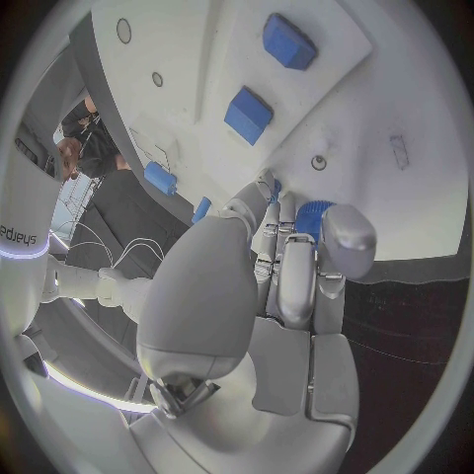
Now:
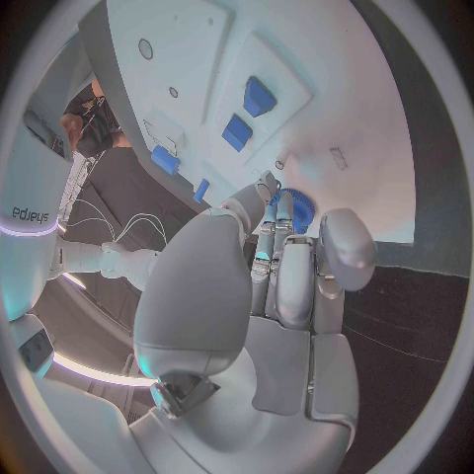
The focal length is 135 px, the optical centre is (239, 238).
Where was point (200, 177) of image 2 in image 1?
[200, 195]
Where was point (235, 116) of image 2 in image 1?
[245, 89]
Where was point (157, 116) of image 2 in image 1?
[144, 120]
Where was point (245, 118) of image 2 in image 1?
[262, 91]
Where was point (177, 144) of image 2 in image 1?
[168, 154]
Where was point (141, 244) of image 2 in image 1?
[144, 268]
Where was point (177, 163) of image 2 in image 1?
[173, 180]
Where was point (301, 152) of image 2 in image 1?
[349, 144]
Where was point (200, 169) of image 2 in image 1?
[200, 185]
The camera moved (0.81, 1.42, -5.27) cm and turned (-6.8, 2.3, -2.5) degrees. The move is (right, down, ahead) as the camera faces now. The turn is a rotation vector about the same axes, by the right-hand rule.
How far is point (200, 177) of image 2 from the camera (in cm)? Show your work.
In image 1: (200, 195)
Lens distortion: too large to triangulate
Estimated depth ≈ 27.5 cm
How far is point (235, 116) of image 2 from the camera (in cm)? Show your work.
In image 1: (245, 89)
Lens distortion: too large to triangulate
Estimated depth ≈ 10.4 cm
